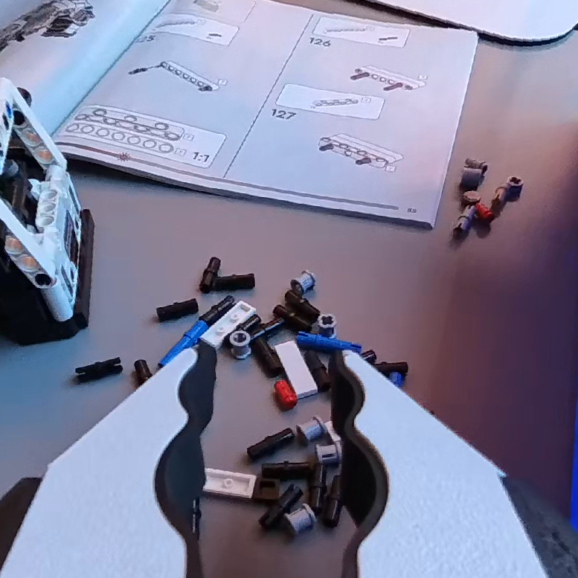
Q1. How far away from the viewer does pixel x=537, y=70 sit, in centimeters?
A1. Maybe 36.5 centimeters.

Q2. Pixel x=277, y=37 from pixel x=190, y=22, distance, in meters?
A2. Approximately 0.051 meters.

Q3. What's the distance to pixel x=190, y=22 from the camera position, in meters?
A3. I'd say 0.390 meters.

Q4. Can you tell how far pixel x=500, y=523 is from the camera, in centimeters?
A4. Pixel x=500, y=523 sits about 8.0 centimeters away.

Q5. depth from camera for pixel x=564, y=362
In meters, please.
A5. Close to 0.215 meters.

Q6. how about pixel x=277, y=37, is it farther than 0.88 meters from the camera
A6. no

